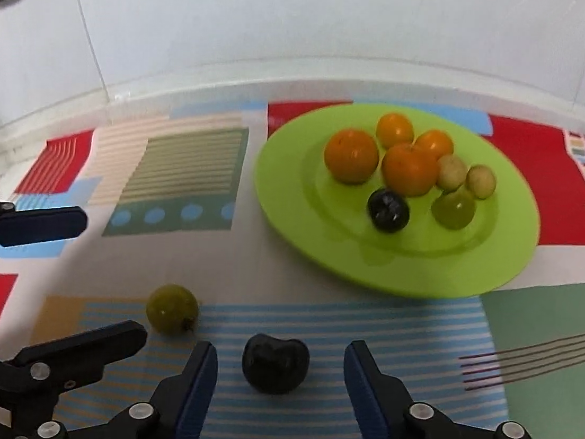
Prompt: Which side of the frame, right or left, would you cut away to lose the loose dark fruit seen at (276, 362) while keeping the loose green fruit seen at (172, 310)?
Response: Right

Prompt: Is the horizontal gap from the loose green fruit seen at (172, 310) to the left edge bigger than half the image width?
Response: No

